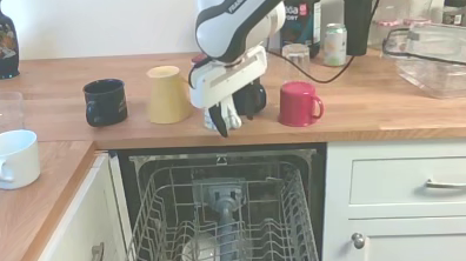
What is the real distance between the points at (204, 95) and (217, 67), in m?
0.062
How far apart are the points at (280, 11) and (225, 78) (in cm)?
19.1
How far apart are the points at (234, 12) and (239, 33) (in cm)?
3.5
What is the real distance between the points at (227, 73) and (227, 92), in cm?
4.0
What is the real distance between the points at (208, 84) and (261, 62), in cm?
15.4
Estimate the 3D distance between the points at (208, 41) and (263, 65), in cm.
27.1
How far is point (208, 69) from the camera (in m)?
0.917
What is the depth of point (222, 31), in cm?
75.5
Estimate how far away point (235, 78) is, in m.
0.972
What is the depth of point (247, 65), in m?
0.988
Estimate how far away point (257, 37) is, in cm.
79.9
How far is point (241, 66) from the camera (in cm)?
97.8
